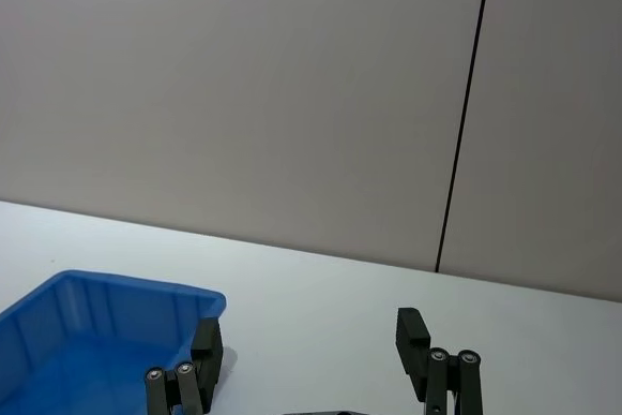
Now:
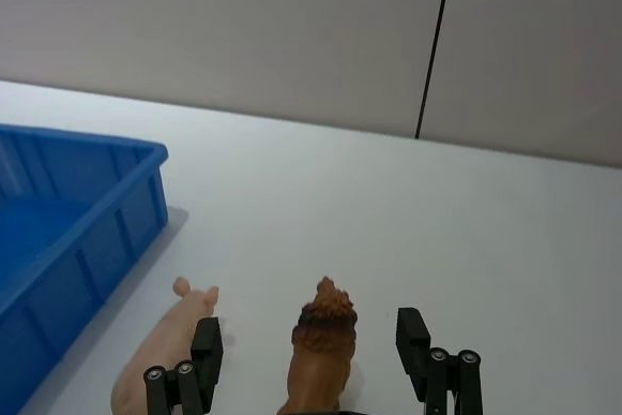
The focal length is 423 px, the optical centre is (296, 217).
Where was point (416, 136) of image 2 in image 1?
[437, 269]
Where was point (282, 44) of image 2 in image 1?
[314, 188]
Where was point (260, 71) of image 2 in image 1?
[293, 209]
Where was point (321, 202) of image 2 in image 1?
[359, 339]
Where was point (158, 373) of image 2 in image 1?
on the gripper
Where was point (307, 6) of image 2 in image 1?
[338, 159]
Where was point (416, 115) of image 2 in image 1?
[436, 249]
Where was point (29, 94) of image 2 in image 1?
[78, 223]
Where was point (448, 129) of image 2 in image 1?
[465, 263]
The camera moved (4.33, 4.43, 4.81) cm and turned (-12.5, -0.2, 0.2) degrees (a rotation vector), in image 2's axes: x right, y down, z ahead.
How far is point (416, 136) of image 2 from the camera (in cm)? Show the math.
In image 1: (437, 269)
Lens distortion: small
With the camera's turn undone = (437, 269) rotated by (12.5, 0.2, -0.2) degrees = (438, 176)
Disparity in y = 176 - 136 = 40 px
Pixels from centre = 176 - 217 = -41 px
Depth = (focal length × move down - pixels from centre × move ahead) / disparity = (423 × 4.43 - (-41) × 4.81) / 40 = (1873.89 - (-197.21)) / 40 = 2071.1 / 40 = 51.8 cm
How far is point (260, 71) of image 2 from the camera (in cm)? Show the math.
In image 1: (293, 209)
Lens distortion: small
With the camera's turn undone = (293, 209) rotated by (12.5, 0.2, -0.2) degrees = (294, 115)
Disparity in y = 115 - 71 = 44 px
Pixels from centre = 115 - 217 = -102 px
Depth = (focal length × move down - pixels from centre × move ahead) / disparity = (423 × 4.43 - (-102) × 4.81) / 44 = (1873.89 - (-490.62)) / 44 = 2364.51 / 44 = 53.7 cm
